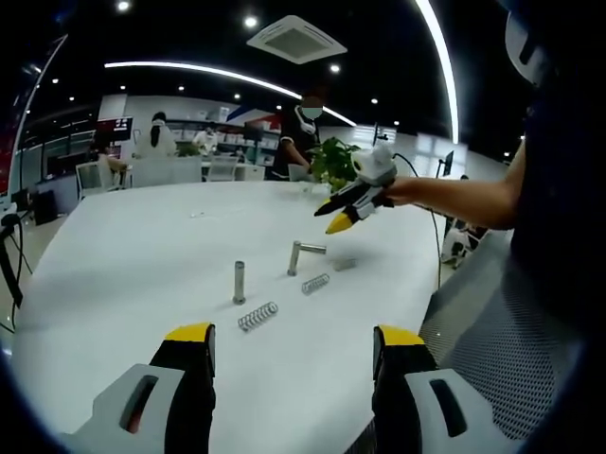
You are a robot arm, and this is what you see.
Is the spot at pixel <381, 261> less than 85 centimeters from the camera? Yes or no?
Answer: yes
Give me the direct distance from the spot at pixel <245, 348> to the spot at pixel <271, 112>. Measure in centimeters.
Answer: Roughly 588.0 centimeters.
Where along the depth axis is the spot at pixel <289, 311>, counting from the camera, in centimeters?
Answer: About 24.3 centimeters from the camera.
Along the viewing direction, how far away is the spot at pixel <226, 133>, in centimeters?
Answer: I'd say 442.5 centimeters.
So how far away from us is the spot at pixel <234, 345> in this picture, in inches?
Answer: Looks like 7.0 inches.
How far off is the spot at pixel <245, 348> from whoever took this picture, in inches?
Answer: That's 7.0 inches.
